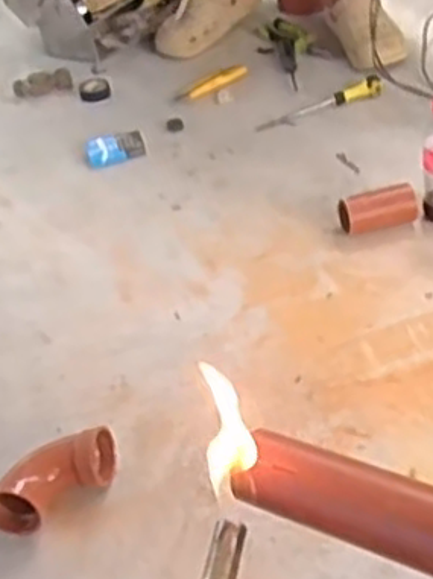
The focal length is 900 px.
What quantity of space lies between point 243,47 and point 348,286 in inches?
28.40

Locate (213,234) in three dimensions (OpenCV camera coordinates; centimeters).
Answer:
(-0.4, -7.8, 129.5)

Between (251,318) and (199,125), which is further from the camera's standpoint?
(199,125)

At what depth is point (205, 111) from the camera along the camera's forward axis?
61.17 inches

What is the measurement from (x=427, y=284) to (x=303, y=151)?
0.377 metres

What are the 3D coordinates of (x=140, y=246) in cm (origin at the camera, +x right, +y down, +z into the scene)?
(-10.7, -6.0, 129.4)

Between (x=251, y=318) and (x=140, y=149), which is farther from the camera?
(x=140, y=149)

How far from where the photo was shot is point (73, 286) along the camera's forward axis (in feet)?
4.076

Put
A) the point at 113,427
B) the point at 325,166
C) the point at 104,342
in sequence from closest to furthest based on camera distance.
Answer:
the point at 113,427, the point at 104,342, the point at 325,166

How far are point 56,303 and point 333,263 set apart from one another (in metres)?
0.373

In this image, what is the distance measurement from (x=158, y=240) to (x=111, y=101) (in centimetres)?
43.0

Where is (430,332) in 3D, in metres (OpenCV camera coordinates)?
(0.262, 0.052, 1.081)

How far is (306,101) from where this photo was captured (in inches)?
60.58

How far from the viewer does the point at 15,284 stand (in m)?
1.261

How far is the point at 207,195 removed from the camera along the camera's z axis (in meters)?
1.378

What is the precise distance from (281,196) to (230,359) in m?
0.362

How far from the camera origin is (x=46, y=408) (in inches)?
42.67

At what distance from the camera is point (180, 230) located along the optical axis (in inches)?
51.75

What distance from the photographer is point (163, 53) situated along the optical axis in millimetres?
1714

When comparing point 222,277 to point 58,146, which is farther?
point 58,146

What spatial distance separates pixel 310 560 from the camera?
0.878m

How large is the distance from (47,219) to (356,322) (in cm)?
52.2

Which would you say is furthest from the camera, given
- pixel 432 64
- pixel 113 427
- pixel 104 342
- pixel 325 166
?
pixel 432 64
